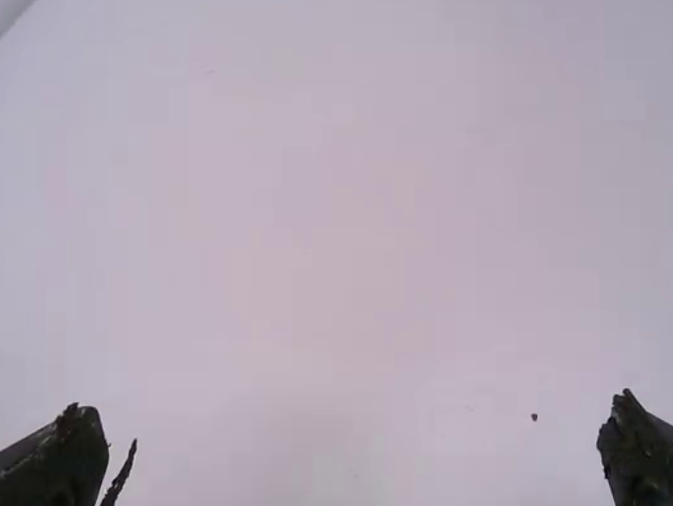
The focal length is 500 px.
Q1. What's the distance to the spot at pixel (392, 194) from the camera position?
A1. 228 millimeters

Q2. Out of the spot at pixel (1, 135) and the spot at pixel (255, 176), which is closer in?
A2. the spot at pixel (255, 176)

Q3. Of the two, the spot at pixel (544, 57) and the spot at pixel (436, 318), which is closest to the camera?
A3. the spot at pixel (436, 318)

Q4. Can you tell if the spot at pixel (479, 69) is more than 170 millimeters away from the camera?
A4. yes

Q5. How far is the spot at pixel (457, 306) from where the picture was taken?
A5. 192 millimeters

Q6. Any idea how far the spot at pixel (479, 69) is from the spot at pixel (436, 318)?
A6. 144 millimeters

